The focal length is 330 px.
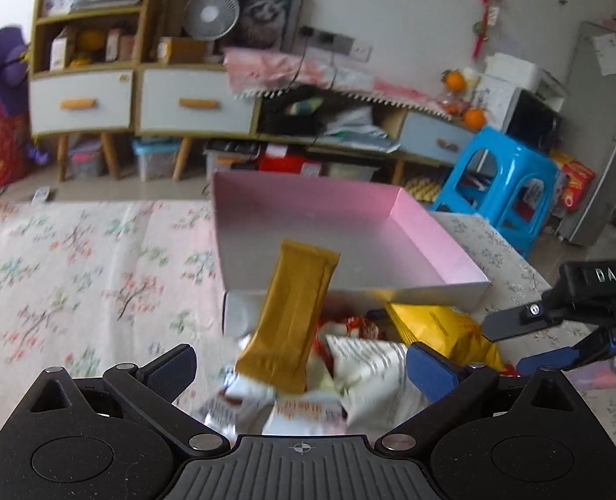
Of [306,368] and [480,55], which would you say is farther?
[480,55]

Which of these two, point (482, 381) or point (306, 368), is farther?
point (306, 368)

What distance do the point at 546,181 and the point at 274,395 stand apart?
1.255 meters

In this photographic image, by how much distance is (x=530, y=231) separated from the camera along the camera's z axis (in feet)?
3.585

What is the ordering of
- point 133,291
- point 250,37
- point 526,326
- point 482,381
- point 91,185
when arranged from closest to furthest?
point 482,381
point 526,326
point 133,291
point 91,185
point 250,37

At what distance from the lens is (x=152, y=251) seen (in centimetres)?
28.7

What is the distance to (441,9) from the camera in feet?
3.605

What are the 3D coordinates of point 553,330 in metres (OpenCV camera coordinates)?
(0.315, 0.099, 0.326)

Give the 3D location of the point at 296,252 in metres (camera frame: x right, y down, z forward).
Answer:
(-0.008, 0.002, 0.224)

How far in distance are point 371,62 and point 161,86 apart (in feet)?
2.841

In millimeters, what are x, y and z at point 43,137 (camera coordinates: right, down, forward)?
(-906, -407, 813)

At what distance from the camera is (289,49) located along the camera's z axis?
1.088m

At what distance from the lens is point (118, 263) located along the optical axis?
264 mm

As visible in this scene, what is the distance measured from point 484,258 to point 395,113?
891mm

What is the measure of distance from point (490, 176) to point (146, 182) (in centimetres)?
148.7

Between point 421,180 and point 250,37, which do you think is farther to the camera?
point 421,180

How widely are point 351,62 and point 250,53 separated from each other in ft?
1.588

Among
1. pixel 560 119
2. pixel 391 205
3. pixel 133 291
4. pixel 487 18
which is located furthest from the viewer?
pixel 560 119

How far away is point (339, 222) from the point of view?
15.82 inches

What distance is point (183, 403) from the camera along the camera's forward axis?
18.1 centimetres

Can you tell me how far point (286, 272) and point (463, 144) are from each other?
4.385 ft

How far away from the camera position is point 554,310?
0.135 metres

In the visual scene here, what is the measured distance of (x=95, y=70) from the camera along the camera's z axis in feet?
2.357
